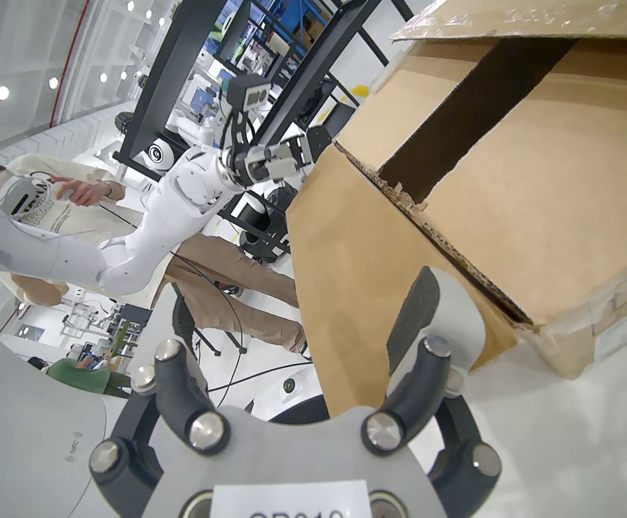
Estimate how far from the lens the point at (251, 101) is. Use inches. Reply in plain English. 13.1 in.
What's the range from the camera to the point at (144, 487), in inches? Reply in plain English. It's about 2.1 in away.
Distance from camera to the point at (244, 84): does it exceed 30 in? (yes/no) no
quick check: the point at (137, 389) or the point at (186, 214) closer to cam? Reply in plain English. The point at (137, 389) is nearer.
